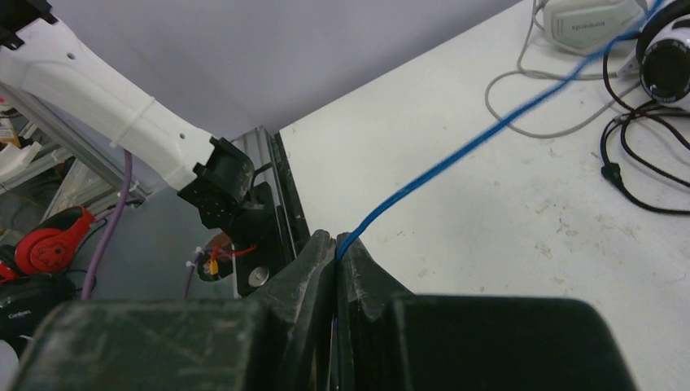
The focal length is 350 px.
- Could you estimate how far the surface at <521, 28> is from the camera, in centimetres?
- about 61.8 cm
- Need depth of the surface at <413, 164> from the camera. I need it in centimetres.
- about 50.3 cm
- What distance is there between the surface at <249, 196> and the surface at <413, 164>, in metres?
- about 0.234 m
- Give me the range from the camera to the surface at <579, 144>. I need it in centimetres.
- about 41.7 cm
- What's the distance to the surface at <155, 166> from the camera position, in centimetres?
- about 39.5 cm
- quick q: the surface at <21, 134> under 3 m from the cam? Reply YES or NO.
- YES
